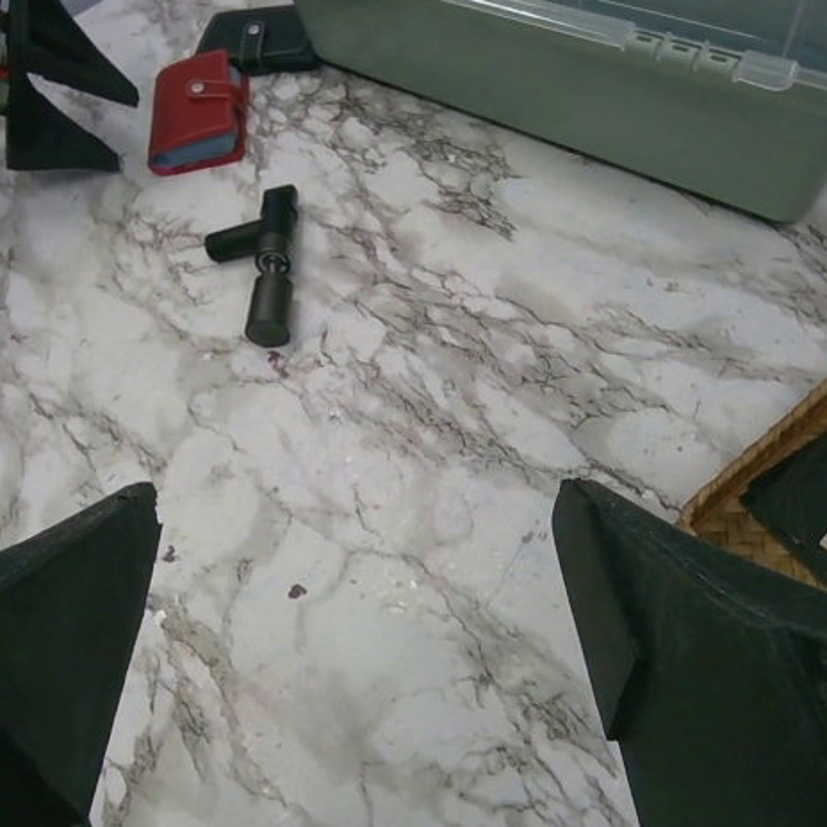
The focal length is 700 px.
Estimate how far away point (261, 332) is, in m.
0.432
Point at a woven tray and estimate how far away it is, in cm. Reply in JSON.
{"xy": [744, 535], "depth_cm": 33.3}
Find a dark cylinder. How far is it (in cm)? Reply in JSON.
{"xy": [268, 318], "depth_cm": 42.6}
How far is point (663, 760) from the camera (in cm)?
9.8
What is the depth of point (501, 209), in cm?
46.8
